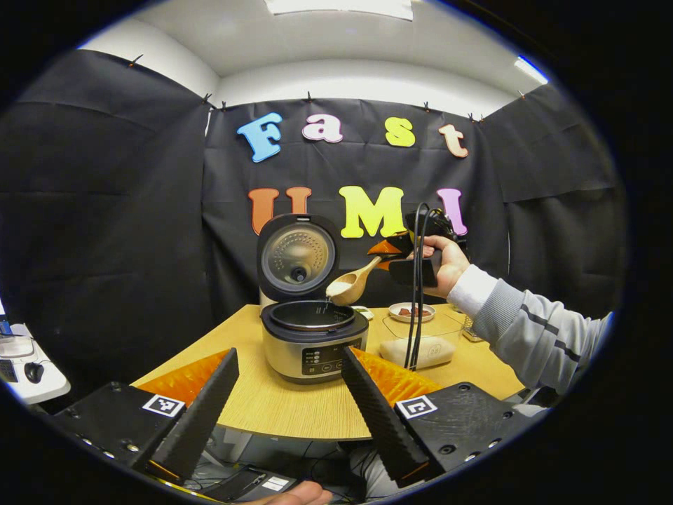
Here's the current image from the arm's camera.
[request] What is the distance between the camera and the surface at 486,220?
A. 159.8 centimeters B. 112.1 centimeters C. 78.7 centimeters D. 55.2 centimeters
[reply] B
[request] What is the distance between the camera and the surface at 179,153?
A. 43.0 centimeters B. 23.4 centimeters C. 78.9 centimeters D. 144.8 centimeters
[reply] C
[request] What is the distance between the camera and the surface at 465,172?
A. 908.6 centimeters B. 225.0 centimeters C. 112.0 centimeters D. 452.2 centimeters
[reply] C
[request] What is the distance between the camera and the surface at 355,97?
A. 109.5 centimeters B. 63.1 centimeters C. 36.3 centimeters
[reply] A
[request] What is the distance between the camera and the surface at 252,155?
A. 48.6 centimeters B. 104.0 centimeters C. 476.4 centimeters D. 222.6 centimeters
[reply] B
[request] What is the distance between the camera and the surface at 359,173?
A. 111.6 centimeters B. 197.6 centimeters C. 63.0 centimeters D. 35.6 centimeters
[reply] A
